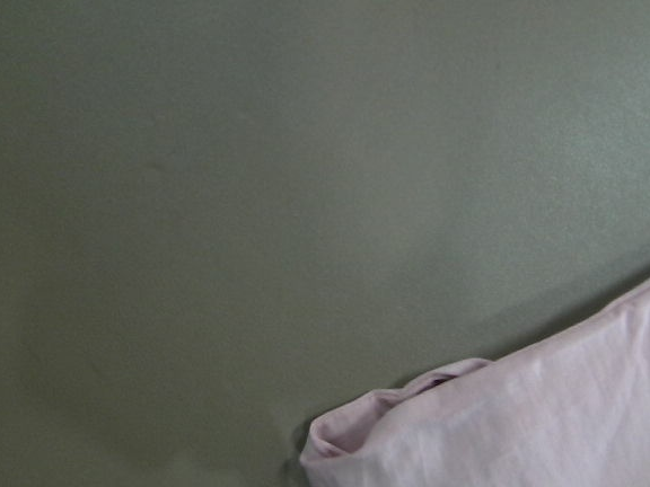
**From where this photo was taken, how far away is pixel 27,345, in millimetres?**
Roughly 165 mm

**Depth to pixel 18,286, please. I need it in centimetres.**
Roughly 16.6 cm

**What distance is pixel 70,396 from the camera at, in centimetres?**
Roughly 16.5 cm

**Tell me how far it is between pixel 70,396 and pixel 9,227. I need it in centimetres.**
Roughly 5.7 cm

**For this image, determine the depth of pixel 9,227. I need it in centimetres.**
Roughly 16.8 cm

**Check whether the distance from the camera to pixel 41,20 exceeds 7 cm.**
Yes

